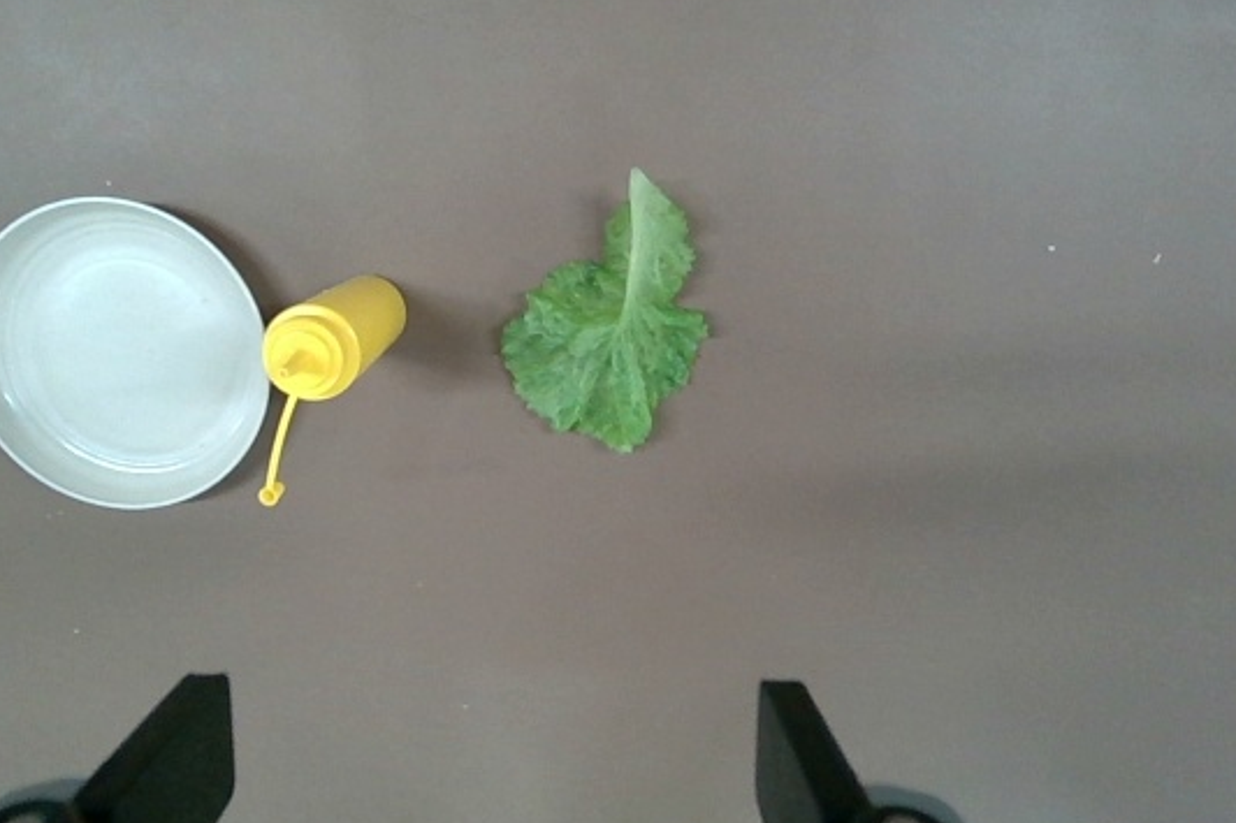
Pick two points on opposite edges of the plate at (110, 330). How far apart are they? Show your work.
True span ≈ 19.6 cm
Opposite edges: (113, 200), (113, 506)
Apparent span = 506 - 200 = 306 px
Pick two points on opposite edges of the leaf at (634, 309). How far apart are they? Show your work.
True span ≈ 14.1 cm
Opposite edges: (542, 419), (690, 245)
Apparent span = √((690 - 542)² + (419 - 245)²) = 228 px
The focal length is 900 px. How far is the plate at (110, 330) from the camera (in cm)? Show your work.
Depth = focal length × true span / apparent span = 900 × 19.6 / 306 = 57.6 cm
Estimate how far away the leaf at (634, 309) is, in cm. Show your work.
Depth = focal length × true span / apparent span = 900 × 14.1 / 228 = 55.7 cm
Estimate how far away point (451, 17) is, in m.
0.526
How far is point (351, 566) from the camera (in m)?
0.607
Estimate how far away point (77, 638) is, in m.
0.626
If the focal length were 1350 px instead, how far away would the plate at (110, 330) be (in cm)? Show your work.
Depth = focal length × true span / apparent span = 1350 × 19.6 / 306 = 86.5 cm
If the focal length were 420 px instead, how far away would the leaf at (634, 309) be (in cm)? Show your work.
Depth = focal length × true span / apparent span = 420 × 14.1 / 228 = 26.0 cm
